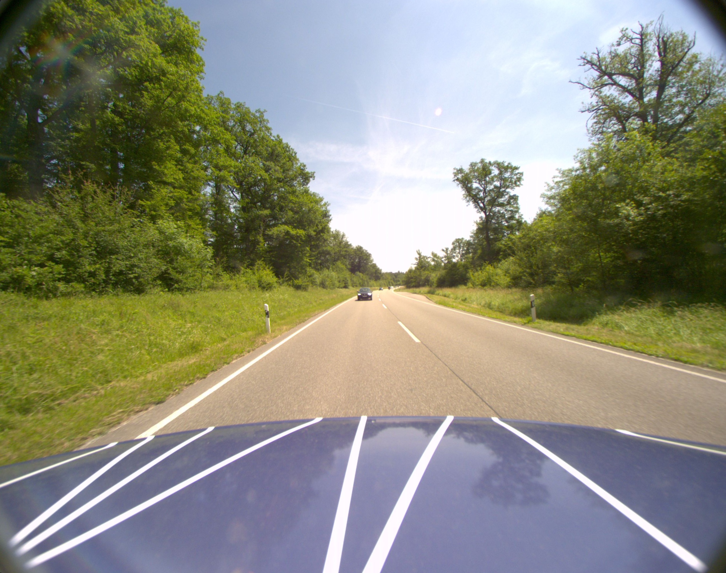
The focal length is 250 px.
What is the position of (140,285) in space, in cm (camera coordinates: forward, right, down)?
(1154, -1013, -16)

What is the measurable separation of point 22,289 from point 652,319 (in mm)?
19903

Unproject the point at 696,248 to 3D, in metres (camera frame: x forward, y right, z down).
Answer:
(9.85, 12.84, -1.57)

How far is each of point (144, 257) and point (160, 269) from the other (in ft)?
7.26

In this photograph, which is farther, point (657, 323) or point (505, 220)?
point (505, 220)

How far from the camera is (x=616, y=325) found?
8111 mm

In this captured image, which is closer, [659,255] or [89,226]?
[89,226]

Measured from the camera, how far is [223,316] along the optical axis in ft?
40.0

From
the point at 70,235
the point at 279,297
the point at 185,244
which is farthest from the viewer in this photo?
the point at 279,297

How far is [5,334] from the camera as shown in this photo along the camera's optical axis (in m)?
5.70

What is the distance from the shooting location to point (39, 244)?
847 centimetres

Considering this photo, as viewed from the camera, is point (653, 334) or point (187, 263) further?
point (187, 263)

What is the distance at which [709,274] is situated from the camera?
31.3 feet

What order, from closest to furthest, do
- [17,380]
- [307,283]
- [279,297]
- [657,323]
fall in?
[17,380] < [657,323] < [279,297] < [307,283]

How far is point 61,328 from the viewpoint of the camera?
21.8 feet

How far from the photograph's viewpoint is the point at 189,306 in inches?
482

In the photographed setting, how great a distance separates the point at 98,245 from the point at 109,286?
1626mm

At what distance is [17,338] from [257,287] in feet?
60.0

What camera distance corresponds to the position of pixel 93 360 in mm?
4952

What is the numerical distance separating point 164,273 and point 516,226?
56708 mm

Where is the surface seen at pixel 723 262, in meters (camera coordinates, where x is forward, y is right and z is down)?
(9.94, 14.00, -1.06)

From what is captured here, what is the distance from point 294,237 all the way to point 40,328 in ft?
109

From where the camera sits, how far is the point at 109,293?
10.0m
